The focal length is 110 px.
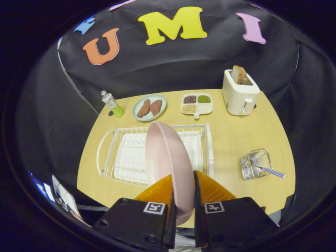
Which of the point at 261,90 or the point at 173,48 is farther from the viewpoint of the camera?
the point at 261,90

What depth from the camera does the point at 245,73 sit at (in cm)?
32.9

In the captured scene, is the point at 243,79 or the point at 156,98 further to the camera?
the point at 156,98

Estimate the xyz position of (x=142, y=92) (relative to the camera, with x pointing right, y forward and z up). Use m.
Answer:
(-0.197, 0.809, 0.288)

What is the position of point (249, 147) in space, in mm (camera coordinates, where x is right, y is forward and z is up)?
(322, 360, -98)

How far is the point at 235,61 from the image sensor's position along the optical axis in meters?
0.476

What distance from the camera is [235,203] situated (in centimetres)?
5.3

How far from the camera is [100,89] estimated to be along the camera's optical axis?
782mm

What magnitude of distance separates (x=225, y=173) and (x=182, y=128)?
0.276 metres

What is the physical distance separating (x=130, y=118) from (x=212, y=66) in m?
0.610

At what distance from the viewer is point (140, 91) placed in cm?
80.6

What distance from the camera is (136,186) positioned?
0.388 metres

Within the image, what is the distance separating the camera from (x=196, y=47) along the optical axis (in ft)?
1.525

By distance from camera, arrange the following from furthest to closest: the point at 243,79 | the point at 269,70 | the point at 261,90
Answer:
the point at 261,90
the point at 269,70
the point at 243,79

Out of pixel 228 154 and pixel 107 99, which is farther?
pixel 107 99

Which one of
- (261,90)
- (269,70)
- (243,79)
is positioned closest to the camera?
(243,79)

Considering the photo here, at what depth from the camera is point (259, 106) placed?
0.464 meters

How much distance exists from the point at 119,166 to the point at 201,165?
1.152 feet

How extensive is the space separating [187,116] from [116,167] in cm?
43.5

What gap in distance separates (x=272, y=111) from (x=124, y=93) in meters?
1.032

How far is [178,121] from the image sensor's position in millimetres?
533

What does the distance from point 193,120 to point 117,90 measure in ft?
2.195

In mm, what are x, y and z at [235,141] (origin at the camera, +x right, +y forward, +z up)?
(272, 396, -75)
